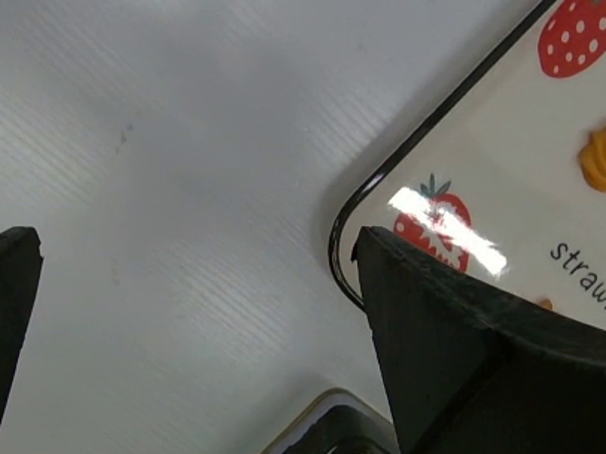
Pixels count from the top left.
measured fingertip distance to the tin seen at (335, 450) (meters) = 0.23
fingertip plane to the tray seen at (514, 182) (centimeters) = 13
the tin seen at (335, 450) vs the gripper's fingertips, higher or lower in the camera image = lower
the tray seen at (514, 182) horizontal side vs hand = right
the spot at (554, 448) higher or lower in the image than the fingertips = lower
